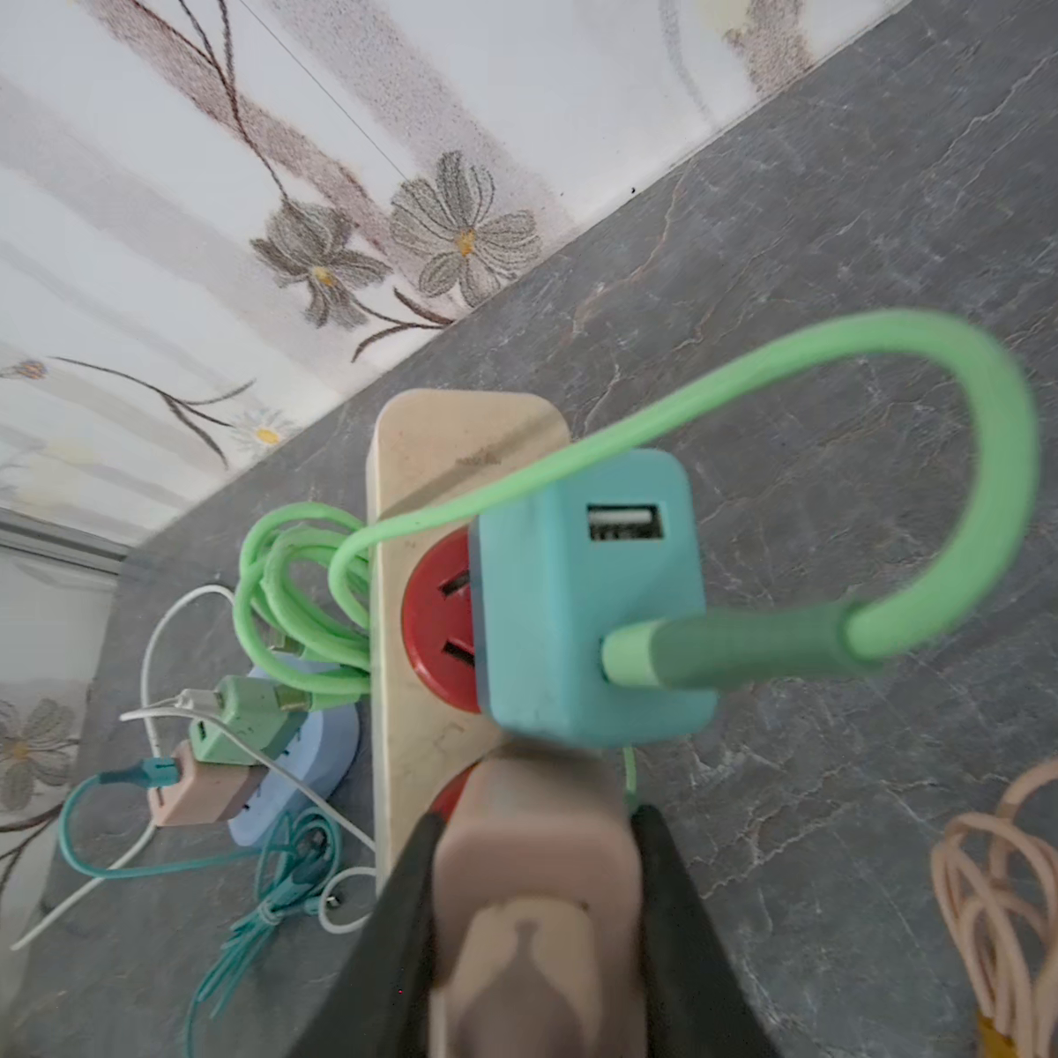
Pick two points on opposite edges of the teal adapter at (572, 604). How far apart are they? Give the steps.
Physical size ≈ 3.8 cm
Edge pixels: (473, 617), (703, 589)
Apparent size = sqrt((703 - 473)^2 + (617 - 589)^2) = 232 px
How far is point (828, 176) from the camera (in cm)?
29.3
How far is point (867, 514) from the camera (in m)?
0.232
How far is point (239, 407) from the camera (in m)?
0.544
